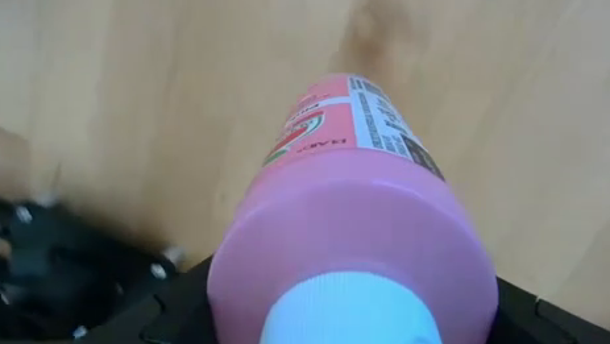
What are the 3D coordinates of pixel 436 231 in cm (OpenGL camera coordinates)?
(2.0, -0.9, -6.6)

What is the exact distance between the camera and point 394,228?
2.58 inches

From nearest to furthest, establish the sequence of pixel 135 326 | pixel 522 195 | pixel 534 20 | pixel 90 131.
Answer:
pixel 135 326
pixel 534 20
pixel 522 195
pixel 90 131

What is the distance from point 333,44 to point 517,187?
0.450ft

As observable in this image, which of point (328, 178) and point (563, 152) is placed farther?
point (563, 152)

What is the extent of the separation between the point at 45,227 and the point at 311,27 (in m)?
0.230

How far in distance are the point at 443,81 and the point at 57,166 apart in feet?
0.893

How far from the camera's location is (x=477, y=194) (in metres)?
0.261

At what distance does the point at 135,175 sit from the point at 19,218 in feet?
0.297

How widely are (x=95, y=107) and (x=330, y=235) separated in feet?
0.887

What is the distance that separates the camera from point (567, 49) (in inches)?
9.00

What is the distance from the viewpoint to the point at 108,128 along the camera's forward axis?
0.951 ft

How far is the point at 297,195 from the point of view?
0.219ft

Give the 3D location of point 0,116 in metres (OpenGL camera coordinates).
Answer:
(-0.222, 0.040, -0.302)

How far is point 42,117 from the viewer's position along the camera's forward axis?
0.296 meters

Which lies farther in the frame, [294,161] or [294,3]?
[294,3]

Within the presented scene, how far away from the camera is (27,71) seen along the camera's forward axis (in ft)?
0.940

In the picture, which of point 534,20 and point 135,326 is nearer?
point 135,326

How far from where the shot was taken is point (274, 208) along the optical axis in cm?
6.7

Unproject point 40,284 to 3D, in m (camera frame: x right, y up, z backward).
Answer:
(-0.164, -0.069, -0.253)

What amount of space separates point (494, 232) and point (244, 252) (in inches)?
9.29

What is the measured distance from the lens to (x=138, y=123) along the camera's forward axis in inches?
11.19

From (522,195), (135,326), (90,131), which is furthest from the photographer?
(90,131)
